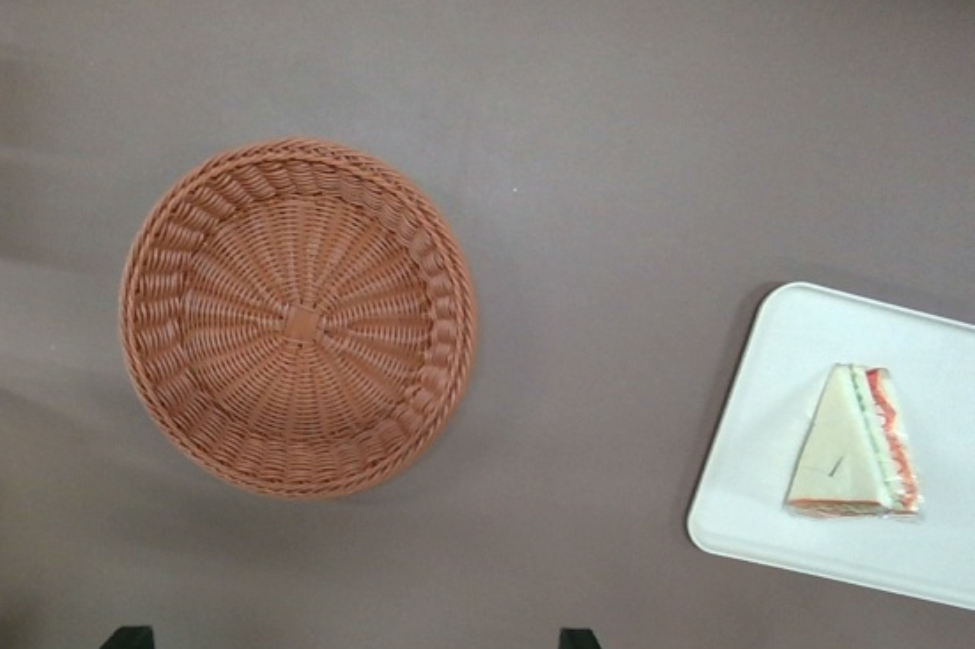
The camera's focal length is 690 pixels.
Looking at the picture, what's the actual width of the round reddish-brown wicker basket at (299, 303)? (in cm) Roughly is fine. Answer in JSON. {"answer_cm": 29}
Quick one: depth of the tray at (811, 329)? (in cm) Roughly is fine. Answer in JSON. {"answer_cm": 62}
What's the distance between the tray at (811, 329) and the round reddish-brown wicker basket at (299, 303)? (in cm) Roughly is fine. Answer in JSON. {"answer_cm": 46}
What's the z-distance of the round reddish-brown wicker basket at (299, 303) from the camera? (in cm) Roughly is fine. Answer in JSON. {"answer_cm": 60}
